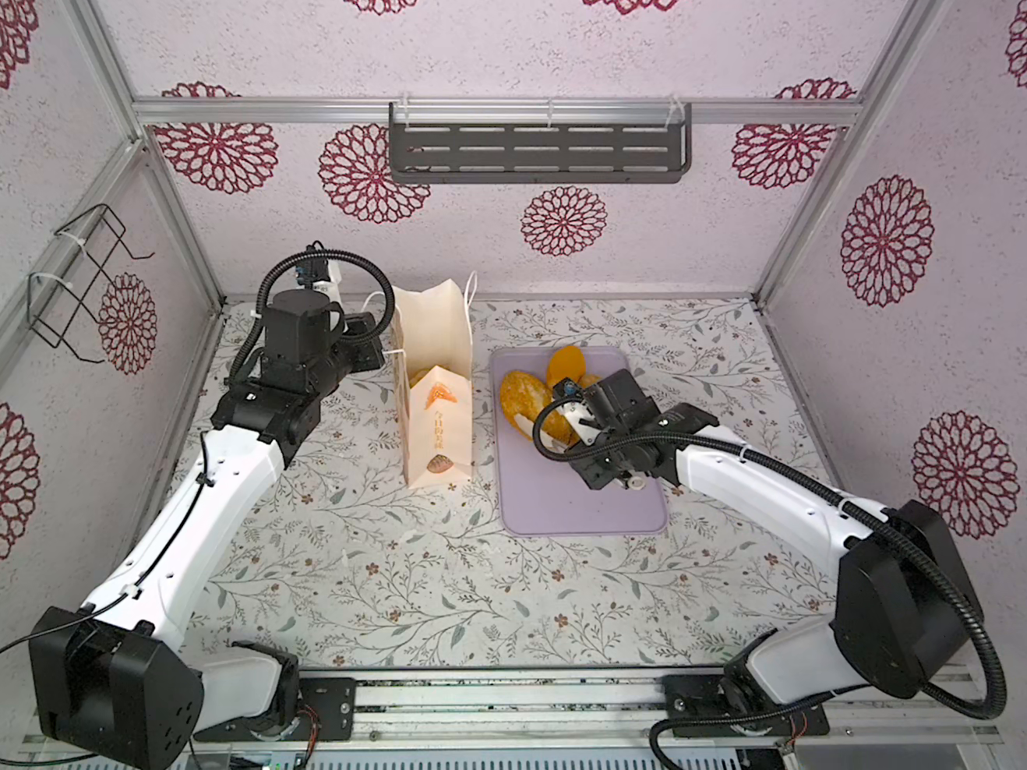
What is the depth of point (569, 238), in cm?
118.6
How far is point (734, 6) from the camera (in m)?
0.84
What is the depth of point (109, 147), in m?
0.92
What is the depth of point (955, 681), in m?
0.79
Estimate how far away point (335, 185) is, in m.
1.07
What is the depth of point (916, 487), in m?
0.88
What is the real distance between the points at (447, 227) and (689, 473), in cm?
72.2
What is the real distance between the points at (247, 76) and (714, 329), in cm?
98.0
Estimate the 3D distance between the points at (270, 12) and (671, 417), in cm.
78.9
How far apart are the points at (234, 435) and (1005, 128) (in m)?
0.97
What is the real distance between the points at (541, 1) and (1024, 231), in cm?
69.1
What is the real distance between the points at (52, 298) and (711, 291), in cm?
120.2
